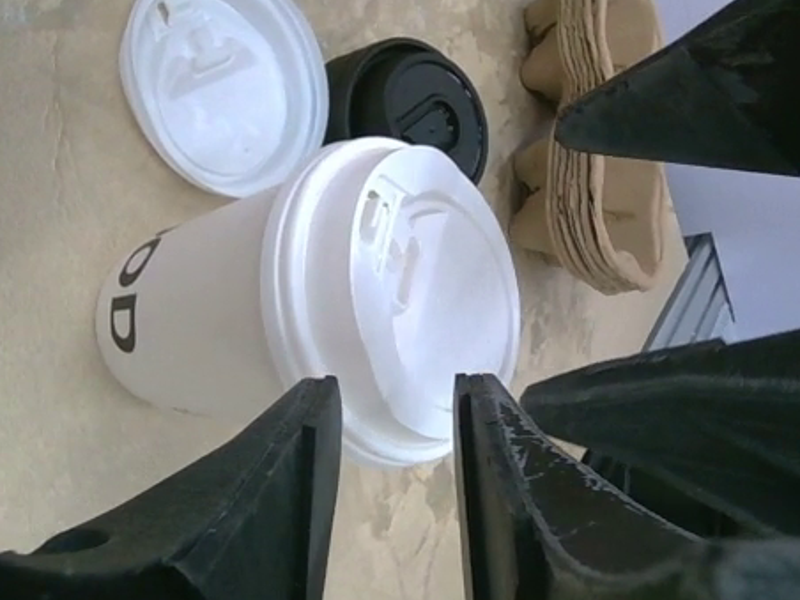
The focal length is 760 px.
end effector lateral offset to the brown cup carrier (centimeters; count right as positive): 8.7
measured depth of the brown cup carrier (centimeters): 40.9
required lateral move for the white lid at pixel (222, 59): left
fingertip-to-black lid at pixel (404, 96) distance (centimeters): 20.8
